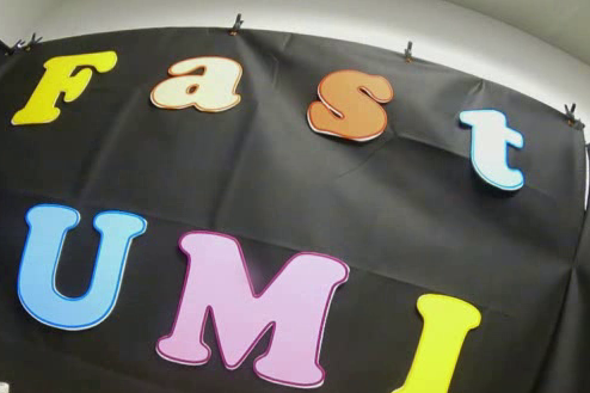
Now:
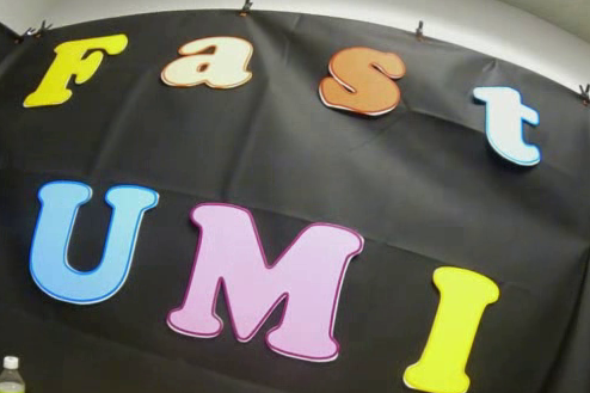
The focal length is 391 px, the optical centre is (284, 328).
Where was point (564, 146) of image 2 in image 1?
[548, 168]
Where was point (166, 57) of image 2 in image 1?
[155, 77]
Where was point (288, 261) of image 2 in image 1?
[275, 290]
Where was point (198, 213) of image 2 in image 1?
[186, 241]
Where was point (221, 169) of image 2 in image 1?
[209, 195]
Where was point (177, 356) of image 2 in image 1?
[166, 383]
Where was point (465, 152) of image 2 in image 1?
[450, 177]
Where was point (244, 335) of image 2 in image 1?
[231, 362]
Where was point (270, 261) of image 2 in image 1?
[257, 290]
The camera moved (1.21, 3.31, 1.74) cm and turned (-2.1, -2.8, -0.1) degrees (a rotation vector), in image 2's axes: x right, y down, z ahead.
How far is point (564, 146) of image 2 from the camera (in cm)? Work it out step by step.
Match in image 1: (548, 168)
Lens distortion: too large to triangulate
Estimated depth ≈ 71.9 cm
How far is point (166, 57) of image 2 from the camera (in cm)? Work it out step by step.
Match in image 1: (155, 77)
Lens distortion: too large to triangulate
Estimated depth ≈ 74.0 cm
